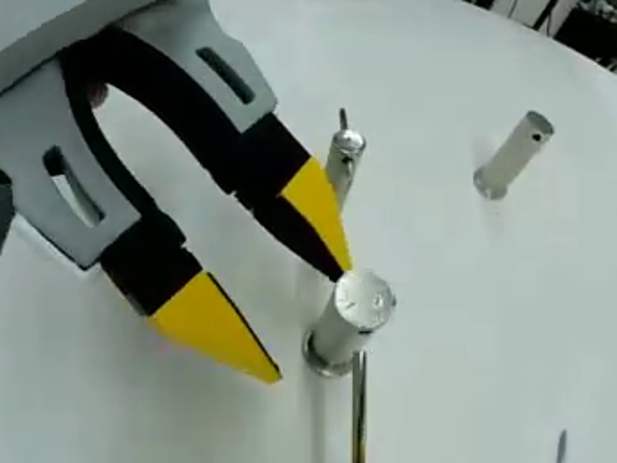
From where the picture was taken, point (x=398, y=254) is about 20 cm away.
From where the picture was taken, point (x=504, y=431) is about 15 cm away.
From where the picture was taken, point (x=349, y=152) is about 15 cm away.
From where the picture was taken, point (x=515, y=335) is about 18 cm away.
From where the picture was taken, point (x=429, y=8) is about 39 cm away.
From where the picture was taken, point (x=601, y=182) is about 27 cm away.
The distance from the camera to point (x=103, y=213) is 9 cm.
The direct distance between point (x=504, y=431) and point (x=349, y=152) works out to 15 cm.
